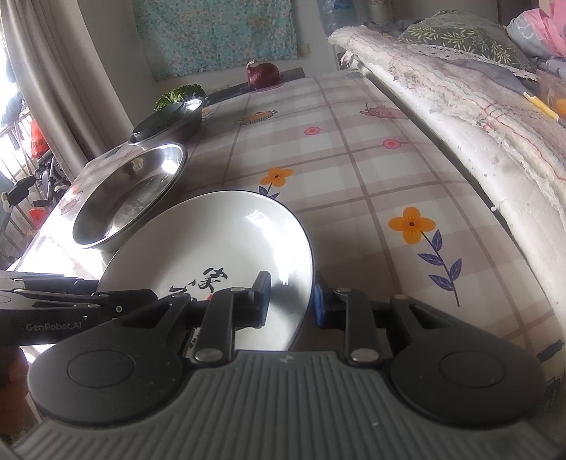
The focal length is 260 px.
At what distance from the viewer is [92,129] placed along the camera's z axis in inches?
53.10

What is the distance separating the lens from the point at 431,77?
0.275m

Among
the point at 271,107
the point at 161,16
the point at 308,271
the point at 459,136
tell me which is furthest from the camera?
the point at 161,16

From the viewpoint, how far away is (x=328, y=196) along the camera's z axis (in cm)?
23.1

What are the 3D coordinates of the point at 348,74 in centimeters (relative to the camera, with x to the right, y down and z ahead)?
(13.0, -29.5, 49.2)

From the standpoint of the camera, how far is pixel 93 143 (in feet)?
4.467

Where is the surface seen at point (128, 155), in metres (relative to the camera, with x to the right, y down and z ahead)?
(-0.351, -0.132, 0.502)

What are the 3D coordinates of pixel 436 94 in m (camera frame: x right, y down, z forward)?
(0.181, -0.145, 0.258)

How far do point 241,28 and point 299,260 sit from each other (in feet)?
6.919

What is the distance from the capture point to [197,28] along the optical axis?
5.204 feet

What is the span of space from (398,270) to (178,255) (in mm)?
164

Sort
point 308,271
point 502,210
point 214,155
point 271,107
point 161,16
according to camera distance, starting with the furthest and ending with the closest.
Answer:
point 161,16
point 271,107
point 214,155
point 502,210
point 308,271

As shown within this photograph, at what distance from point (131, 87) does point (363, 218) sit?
203.8 centimetres

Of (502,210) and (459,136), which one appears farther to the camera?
(459,136)

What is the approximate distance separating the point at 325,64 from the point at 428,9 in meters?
1.030

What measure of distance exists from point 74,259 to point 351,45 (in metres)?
0.688

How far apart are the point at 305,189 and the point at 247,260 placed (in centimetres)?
9.9

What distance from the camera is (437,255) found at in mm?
157

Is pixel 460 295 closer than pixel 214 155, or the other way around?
pixel 460 295

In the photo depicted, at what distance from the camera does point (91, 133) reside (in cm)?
133.5

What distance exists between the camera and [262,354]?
57mm

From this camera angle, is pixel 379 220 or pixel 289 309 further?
pixel 379 220

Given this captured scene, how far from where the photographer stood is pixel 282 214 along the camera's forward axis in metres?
0.163
